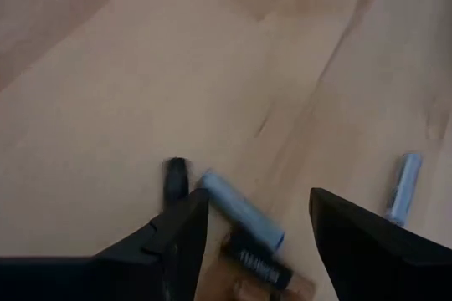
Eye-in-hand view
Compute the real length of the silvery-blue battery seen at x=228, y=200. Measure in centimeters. Roughly 4.3 cm at its longest.
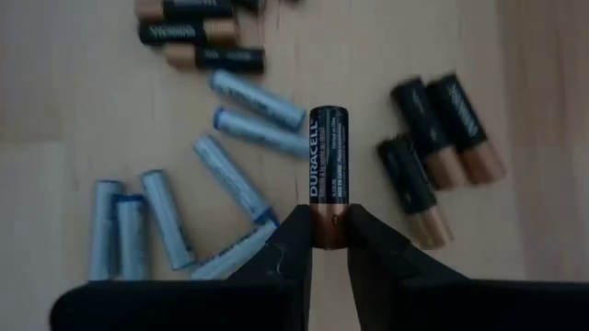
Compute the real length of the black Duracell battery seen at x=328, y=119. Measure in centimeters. Roughly 4.7 cm at its longest.
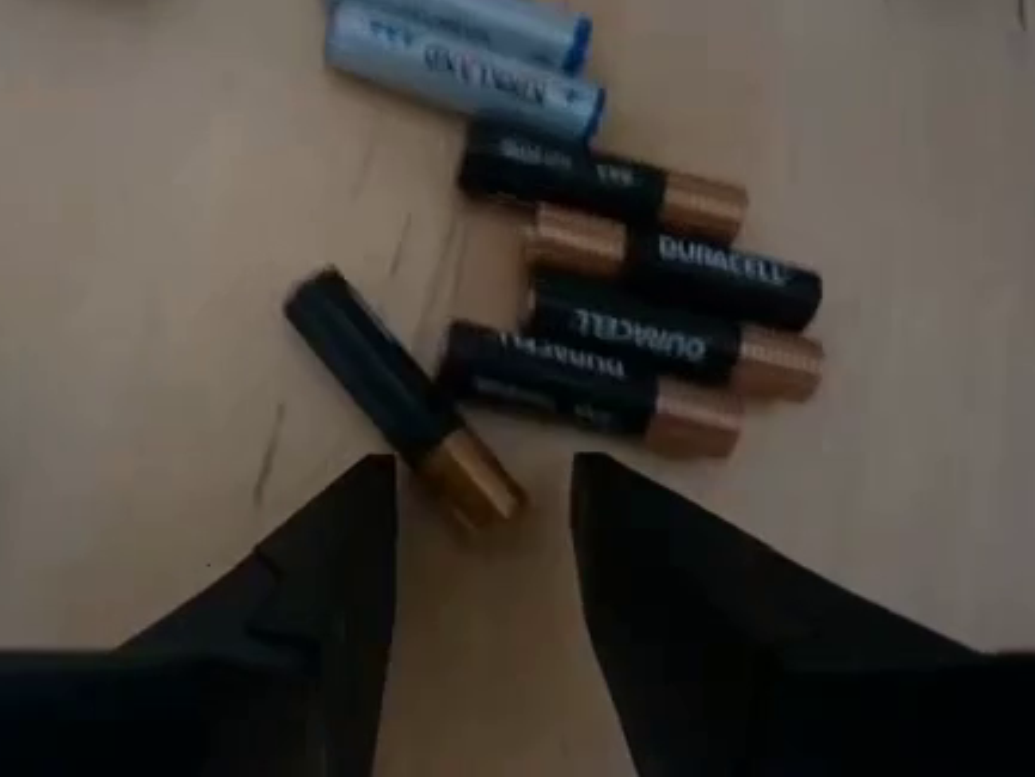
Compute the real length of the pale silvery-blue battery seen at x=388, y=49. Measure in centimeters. Roughly 4.2 cm at its longest.
